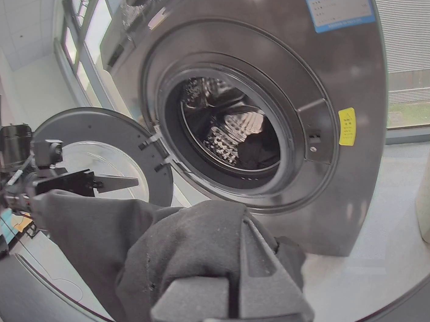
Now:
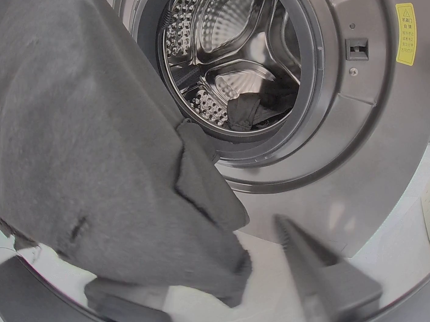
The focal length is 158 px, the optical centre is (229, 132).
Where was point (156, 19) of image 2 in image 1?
[175, 97]
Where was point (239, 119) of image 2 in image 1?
[248, 159]
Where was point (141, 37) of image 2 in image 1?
[167, 111]
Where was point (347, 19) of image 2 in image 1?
[306, 120]
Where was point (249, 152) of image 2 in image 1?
[255, 189]
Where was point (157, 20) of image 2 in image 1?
[176, 97]
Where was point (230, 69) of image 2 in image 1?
[236, 110]
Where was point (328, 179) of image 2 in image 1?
[309, 206]
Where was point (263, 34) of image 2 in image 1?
hidden
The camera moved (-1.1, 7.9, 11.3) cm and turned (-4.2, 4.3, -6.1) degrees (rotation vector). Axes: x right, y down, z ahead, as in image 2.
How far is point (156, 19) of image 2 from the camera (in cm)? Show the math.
Same point in image 1: (175, 97)
Lens distortion: too large to triangulate
Depth ≈ 23.3 cm
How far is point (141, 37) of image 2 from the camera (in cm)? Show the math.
Same point in image 1: (167, 111)
Lens distortion: too large to triangulate
Depth ≈ 23.8 cm
